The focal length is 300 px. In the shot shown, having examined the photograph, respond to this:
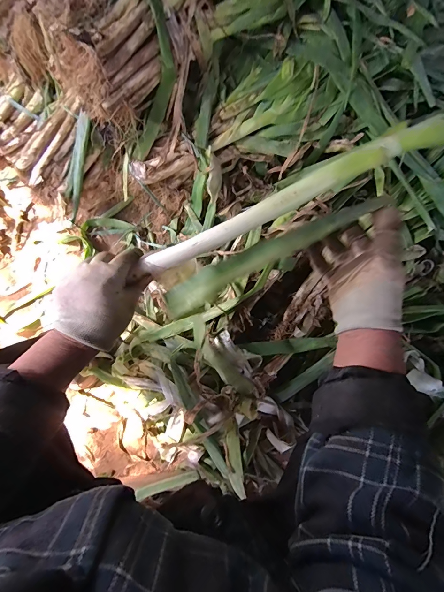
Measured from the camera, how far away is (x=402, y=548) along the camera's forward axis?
0.730 feet

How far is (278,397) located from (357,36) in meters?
0.87

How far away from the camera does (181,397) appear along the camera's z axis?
2.266 feet

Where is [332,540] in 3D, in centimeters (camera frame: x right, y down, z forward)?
(8.7, 19.2, 23.8)

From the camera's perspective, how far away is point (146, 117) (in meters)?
0.75

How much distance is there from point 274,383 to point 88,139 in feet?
2.43

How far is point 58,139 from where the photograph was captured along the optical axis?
738 mm

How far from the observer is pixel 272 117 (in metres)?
0.75

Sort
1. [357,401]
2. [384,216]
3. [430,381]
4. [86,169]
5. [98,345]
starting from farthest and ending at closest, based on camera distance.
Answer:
[86,169] → [430,381] → [98,345] → [384,216] → [357,401]

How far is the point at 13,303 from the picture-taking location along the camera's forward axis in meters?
0.83

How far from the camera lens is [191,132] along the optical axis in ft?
2.48

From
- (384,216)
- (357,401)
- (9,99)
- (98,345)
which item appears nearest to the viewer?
(357,401)

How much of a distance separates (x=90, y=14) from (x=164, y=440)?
0.91 metres

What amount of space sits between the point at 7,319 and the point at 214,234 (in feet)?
2.46

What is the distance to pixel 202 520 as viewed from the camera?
314 millimetres

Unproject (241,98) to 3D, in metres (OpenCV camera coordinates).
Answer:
(0.048, -0.486, 0.747)

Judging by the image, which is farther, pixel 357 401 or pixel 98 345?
pixel 98 345

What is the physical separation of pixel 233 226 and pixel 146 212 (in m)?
0.60

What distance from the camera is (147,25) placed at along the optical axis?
2.059ft

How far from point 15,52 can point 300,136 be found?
73.4 cm

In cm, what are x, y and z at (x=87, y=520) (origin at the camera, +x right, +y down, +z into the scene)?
(-9.2, 15.4, 20.8)

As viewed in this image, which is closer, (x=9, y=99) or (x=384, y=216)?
(x=384, y=216)

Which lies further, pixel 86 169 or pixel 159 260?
pixel 86 169
